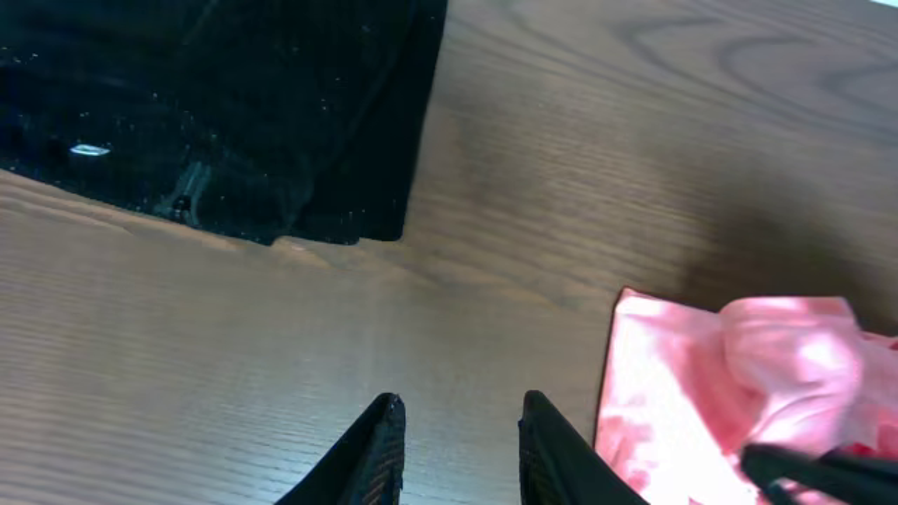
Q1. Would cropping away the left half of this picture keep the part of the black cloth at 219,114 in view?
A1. no

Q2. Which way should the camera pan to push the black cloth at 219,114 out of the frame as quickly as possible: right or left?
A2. right

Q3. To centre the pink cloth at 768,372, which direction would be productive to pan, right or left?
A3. right

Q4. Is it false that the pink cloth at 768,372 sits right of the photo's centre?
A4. no

